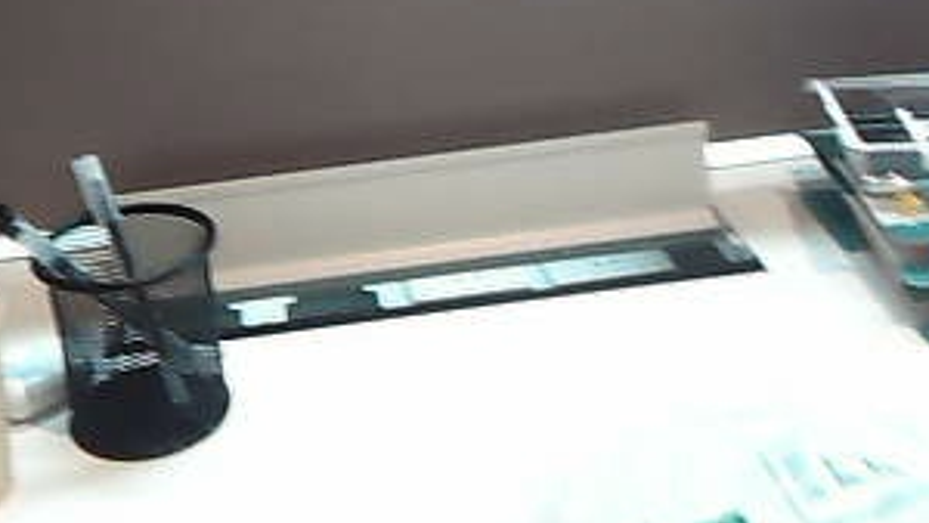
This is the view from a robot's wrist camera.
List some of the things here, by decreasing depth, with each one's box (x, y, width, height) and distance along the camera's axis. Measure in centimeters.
- pen: [71, 155, 121, 253]; 71.4 cm
- black mesh pen holder: [34, 204, 195, 257]; 66.2 cm

